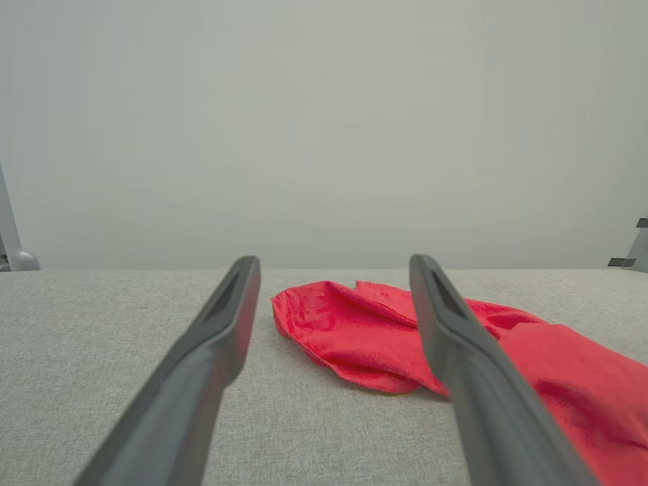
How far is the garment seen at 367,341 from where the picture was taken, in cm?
Looks like 30.8 cm.

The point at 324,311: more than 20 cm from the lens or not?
Yes

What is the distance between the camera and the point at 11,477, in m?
The depth is 0.206 m.

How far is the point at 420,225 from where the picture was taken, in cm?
Its depth is about 69.7 cm.

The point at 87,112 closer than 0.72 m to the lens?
Yes

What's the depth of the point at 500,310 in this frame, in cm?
It's roughly 39.0 cm from the lens.

